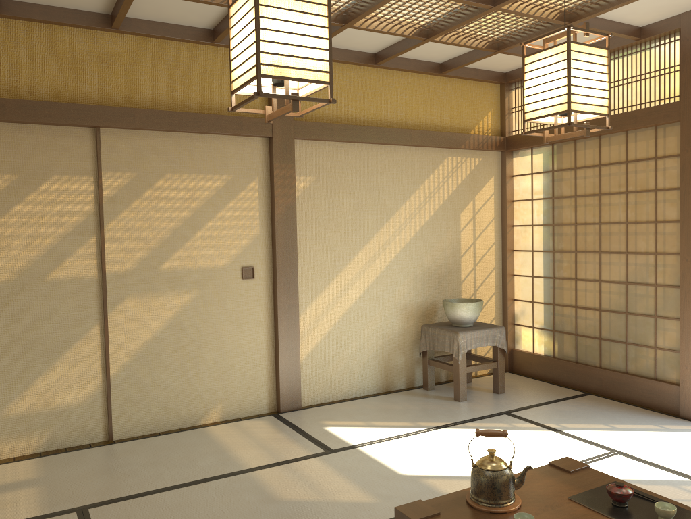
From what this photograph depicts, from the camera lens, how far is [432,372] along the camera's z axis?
5.43 metres

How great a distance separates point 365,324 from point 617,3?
3.09m

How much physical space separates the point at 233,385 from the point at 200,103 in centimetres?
220

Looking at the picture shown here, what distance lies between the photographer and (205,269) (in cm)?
460

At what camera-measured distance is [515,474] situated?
8.87ft

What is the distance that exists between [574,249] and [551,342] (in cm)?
93

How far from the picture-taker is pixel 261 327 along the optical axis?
4.84 meters

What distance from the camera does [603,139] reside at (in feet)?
16.7

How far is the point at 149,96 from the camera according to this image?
4.36 metres

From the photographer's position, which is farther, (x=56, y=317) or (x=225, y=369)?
(x=225, y=369)

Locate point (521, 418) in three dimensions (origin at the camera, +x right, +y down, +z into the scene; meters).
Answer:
(1.34, 1.21, 4.56)

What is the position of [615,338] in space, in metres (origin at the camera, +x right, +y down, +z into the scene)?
(2.29, 0.67, 5.08)

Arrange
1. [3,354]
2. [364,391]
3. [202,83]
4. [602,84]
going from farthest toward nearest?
1. [364,391]
2. [202,83]
3. [3,354]
4. [602,84]

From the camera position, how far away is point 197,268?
4573 millimetres

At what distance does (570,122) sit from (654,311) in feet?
10.7

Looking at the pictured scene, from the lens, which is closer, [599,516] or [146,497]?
[599,516]

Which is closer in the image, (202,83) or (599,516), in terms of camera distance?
(599,516)

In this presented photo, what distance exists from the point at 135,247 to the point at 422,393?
2.73 metres

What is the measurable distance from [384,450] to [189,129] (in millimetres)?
2679

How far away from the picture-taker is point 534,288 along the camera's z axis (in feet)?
19.2

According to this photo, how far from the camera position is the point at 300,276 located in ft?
16.4

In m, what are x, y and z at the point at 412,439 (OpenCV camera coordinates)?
(0.47, 1.25, 4.16)

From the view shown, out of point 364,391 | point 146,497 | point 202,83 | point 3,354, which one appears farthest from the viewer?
point 364,391
